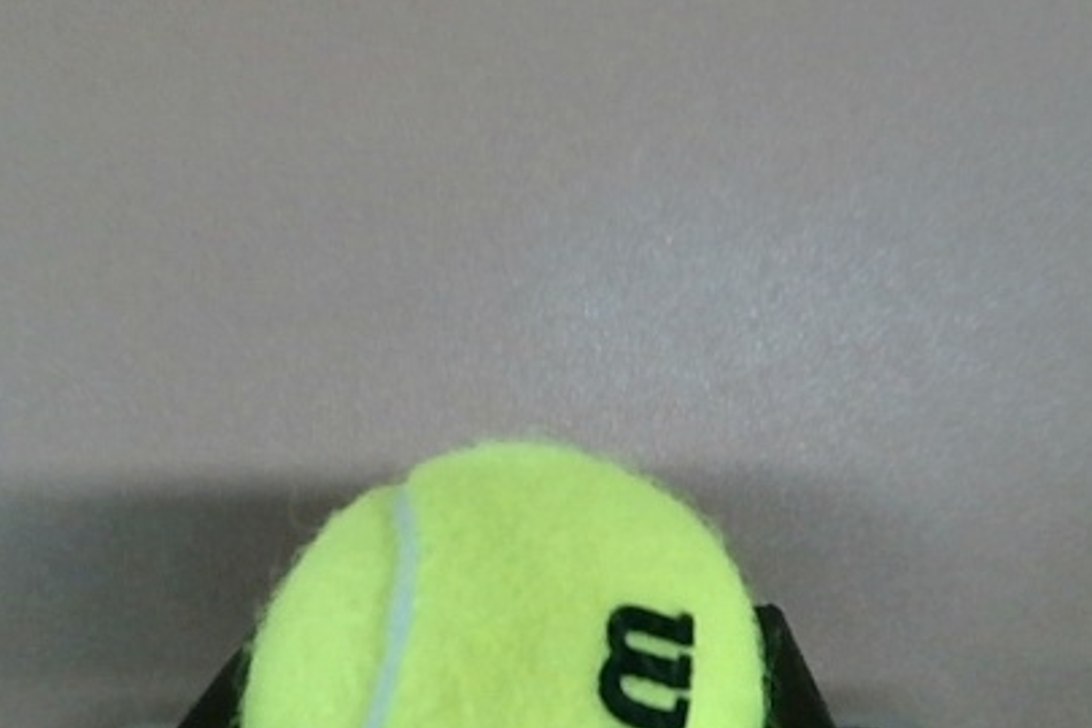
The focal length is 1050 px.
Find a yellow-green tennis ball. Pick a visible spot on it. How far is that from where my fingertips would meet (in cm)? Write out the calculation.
Where the fingertips would meet: pixel (525, 675), depth ~ 16.4 cm
Yellow-green tennis ball: pixel (508, 696), depth ~ 10.4 cm
Forward = object depth - fingertip depth = 10.4 - 16.4 = -6.0 cm
Right of the fingertips ~ 0.2 cm
Down from the fingertips ~ -2.0 cm
Distance = sqrt(forward**2 + right**2 + down**2) = sqrt((-6.0)**2 + 0.2**2 + (-2.0)**2) = 6.3 cm
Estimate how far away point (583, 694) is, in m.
0.10
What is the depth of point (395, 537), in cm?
11.7
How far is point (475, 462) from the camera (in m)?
0.13
